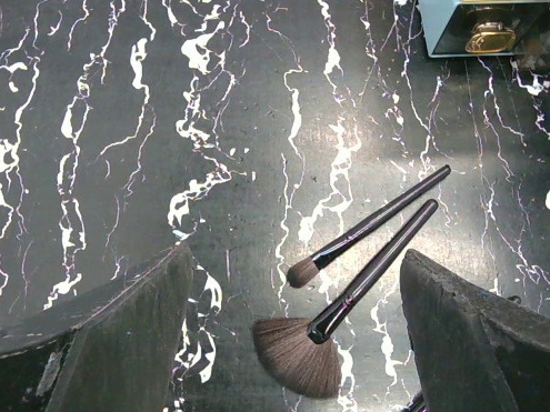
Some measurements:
The distance between the camera and the surface at (x=507, y=242) comes out to 34.9cm.
The distance between the camera and the surface at (x=240, y=398) comes out to 32.1cm.
The surface at (x=207, y=269) lies at a distance from the surface at (x=507, y=242) of about 24.6cm.
From where the picture was taken, the surface at (x=207, y=269) is about 34.8cm away.
The camera is separated from the surface at (x=455, y=149) by 37.3cm.
